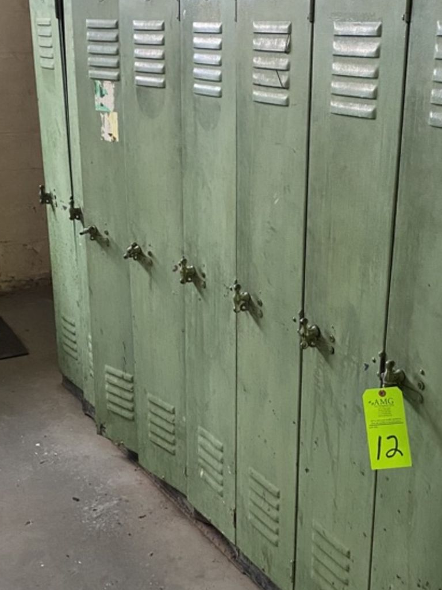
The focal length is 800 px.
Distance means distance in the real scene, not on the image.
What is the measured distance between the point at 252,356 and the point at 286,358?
7.1 inches

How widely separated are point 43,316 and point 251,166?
119 inches

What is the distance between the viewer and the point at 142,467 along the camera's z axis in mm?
3239

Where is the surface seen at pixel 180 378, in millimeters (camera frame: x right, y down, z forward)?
(-139, 292, 2797)

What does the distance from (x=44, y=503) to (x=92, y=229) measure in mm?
1057

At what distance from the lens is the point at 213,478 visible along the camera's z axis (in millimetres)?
2680

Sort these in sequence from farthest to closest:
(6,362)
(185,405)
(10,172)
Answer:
1. (10,172)
2. (6,362)
3. (185,405)

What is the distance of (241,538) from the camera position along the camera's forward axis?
8.39ft

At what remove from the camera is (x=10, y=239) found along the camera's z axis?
537 cm

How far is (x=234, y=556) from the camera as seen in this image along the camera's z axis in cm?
265

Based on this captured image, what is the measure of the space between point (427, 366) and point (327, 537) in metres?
0.66

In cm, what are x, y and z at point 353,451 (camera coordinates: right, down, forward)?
(34, 40, 200)

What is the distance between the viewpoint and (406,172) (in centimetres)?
171

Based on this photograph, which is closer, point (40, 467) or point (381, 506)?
point (381, 506)

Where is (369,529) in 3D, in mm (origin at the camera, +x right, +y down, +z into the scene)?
(372, 589, 1967)

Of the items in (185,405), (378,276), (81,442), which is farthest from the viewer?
(81,442)

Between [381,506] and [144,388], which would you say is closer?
[381,506]

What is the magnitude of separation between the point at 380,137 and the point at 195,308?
104cm

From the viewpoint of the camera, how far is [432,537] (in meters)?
1.77

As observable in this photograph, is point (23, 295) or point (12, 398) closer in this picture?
point (12, 398)

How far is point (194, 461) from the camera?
9.14 ft

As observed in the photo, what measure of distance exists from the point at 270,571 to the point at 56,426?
150 cm

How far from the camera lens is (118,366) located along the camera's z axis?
3.20 metres
